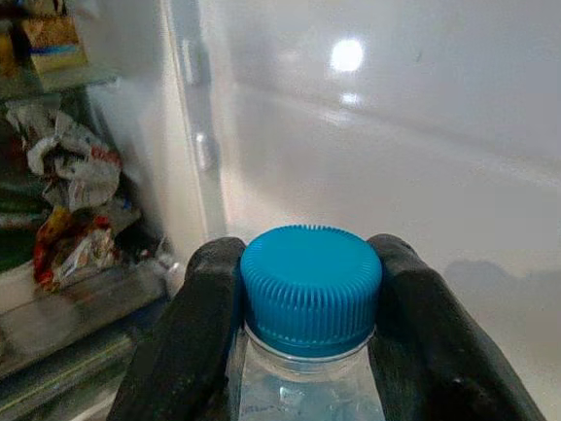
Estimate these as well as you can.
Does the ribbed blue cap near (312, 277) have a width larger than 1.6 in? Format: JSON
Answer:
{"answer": false}
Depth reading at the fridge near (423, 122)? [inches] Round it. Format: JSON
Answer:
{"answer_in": 7}
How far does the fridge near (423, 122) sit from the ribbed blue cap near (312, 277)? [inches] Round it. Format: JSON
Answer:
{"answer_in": 5}
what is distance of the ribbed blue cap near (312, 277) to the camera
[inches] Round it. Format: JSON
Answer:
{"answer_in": 3}
